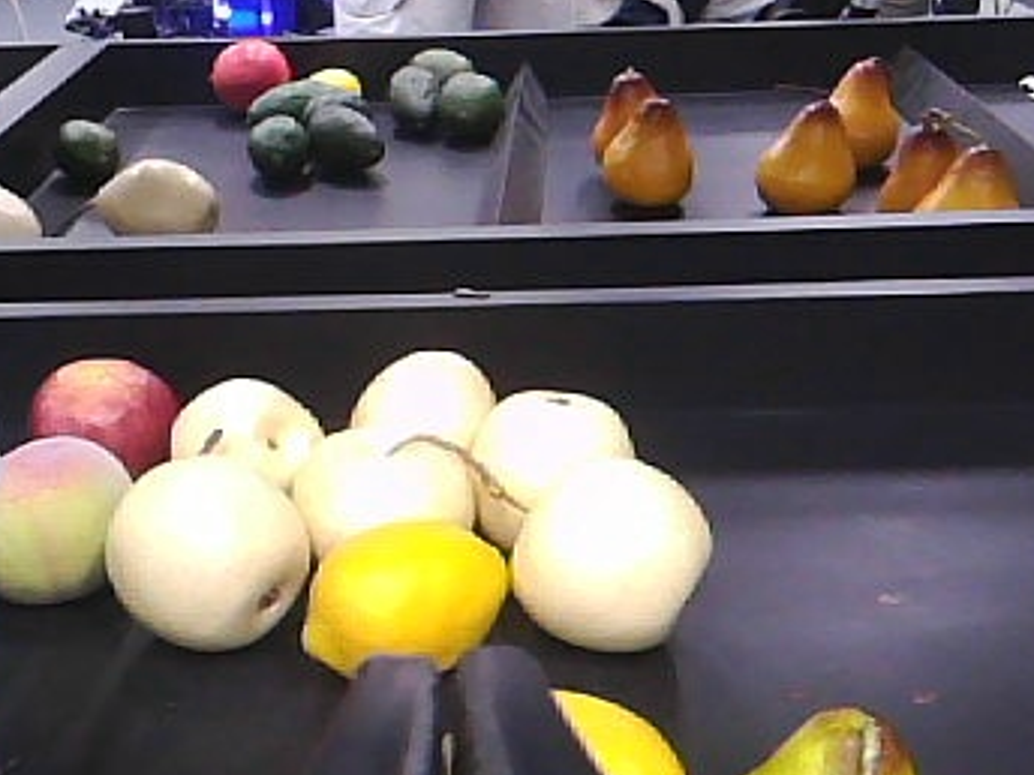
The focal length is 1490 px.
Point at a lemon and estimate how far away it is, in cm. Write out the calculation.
Location: (413, 587)
Opposite edges: (307, 605), (507, 587)
Size in pixels = √((507 - 307)² + (605 - 587)²) = 201 px
Actual size ≈ 8.4 cm
Depth = focal length × actual size / size in pixels = 1490 × 8.4 / 201 = 62.3 cm
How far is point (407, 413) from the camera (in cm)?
72.6
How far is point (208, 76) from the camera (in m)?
1.610
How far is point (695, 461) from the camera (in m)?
0.802
